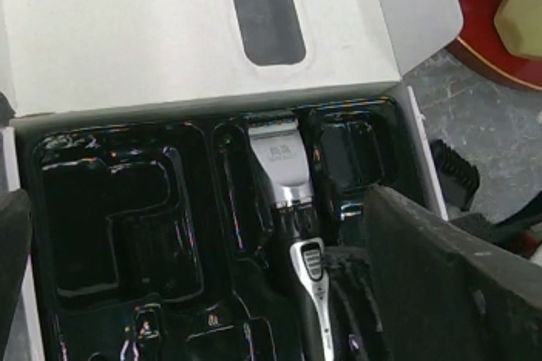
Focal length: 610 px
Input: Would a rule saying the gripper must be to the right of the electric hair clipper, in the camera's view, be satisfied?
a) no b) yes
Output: a)
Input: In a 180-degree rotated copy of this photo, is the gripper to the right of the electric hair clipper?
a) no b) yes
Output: b)
